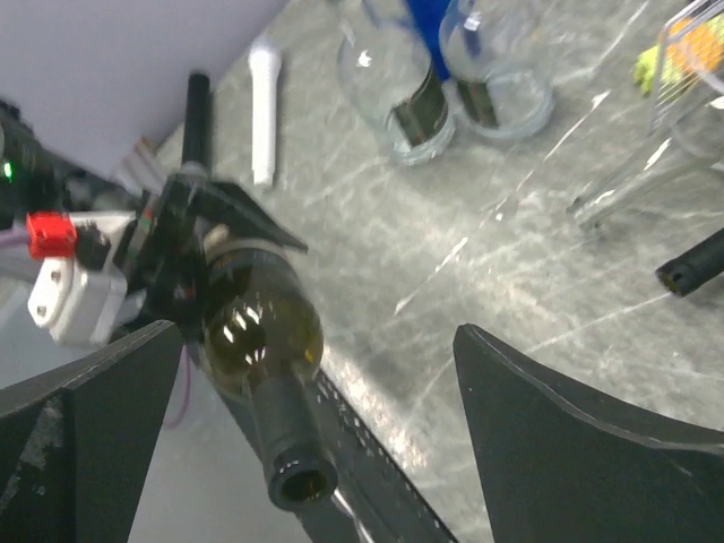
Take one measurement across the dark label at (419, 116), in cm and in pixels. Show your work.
Physical size ≈ 5.8 cm
Edge pixels: (404, 132), (443, 91)
Size in the image = √((443 − 404)² + (132 − 91)²) = 57 px
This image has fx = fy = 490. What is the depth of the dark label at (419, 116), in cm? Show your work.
Depth = focal length × physical size ÷ size in the image = 490 × 5.8 ÷ 57 = 49.9 cm
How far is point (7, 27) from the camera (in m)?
0.617
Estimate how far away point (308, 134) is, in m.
0.677
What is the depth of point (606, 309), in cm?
44.9
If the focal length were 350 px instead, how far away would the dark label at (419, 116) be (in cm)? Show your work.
Depth = focal length × physical size ÷ size in the image = 350 × 5.8 ÷ 57 = 35.6 cm
